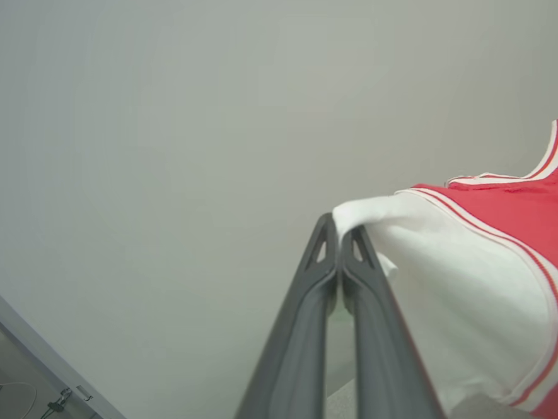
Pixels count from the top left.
At what distance from the camera does the plain pale wall at x=175, y=112 appear?
0.461 meters.

At what distance from the camera does the spot at x=103, y=162 appear?
0.468 meters.

At what distance from the camera does the spot at x=222, y=359 appear?
0.612 meters.

At what distance from the camera does the spot at x=11, y=122 appear?
0.435 meters.

At what distance from the camera does the spot at x=209, y=345 appear?
0.597 meters.

At what distance from the camera does the spot at x=490, y=31 appear?
0.487 meters.

